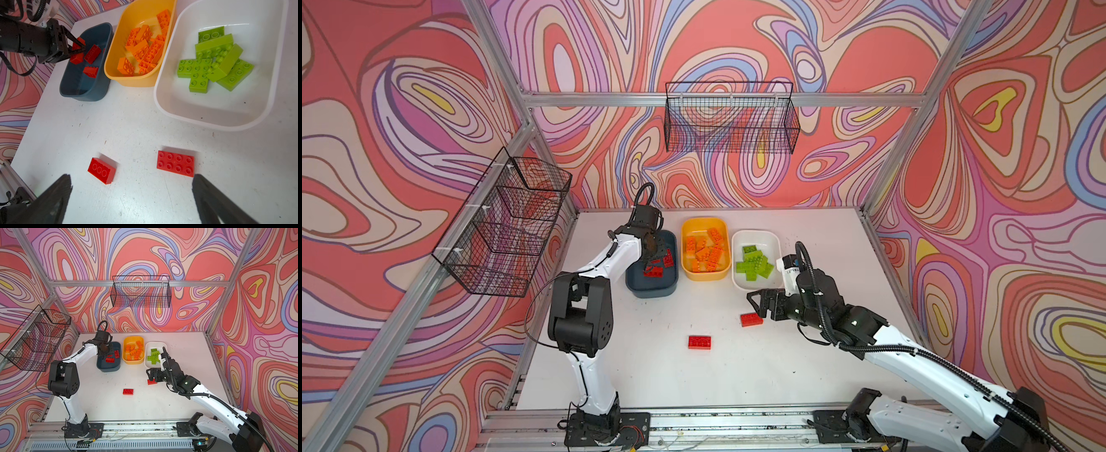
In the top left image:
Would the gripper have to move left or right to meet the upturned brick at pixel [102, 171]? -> left
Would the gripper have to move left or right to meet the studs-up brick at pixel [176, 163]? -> right
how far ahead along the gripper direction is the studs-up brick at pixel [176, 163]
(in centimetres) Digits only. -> 10.4
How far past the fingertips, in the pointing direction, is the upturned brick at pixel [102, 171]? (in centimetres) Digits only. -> 14.3
